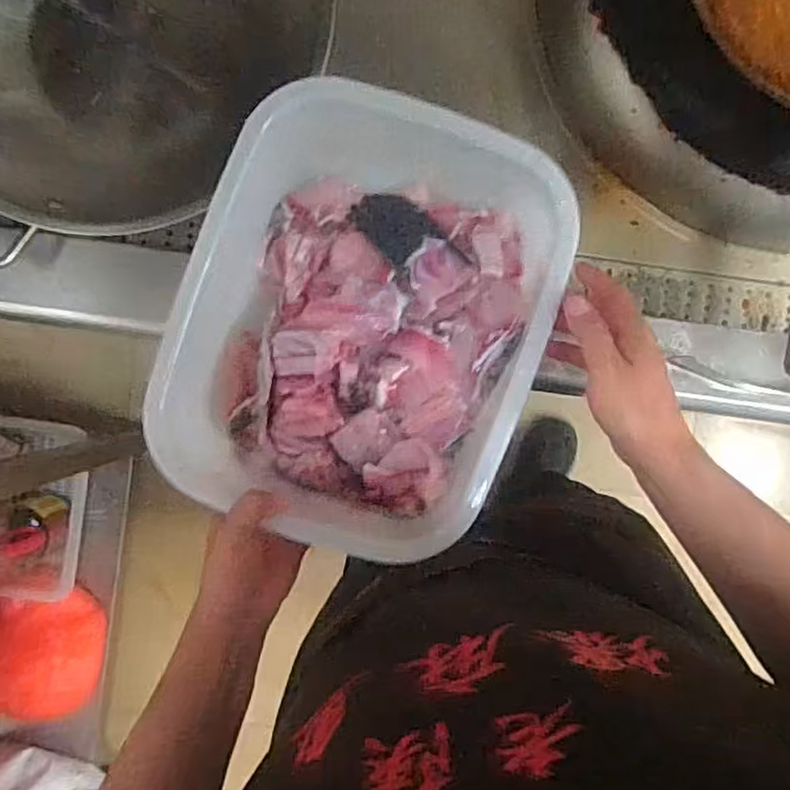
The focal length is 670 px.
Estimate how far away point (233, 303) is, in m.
0.487
